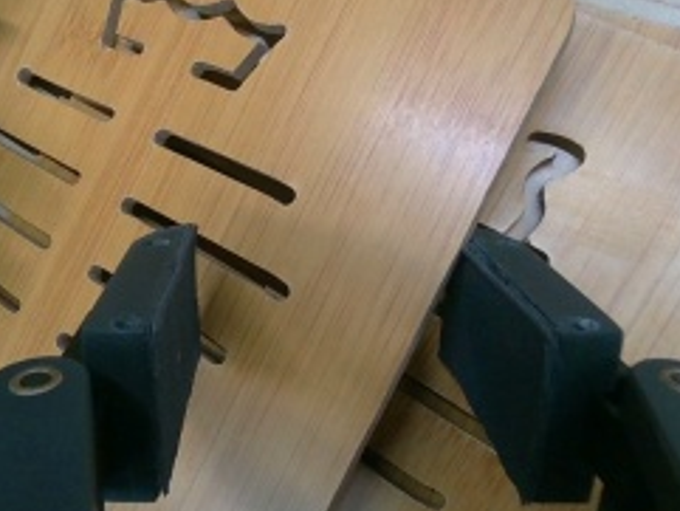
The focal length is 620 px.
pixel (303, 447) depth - 9 centimeters.
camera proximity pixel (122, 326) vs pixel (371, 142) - Pixel (122, 326).
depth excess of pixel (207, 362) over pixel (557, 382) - 3 centimeters.
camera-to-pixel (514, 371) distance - 7 centimeters.
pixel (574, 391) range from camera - 7 centimeters.
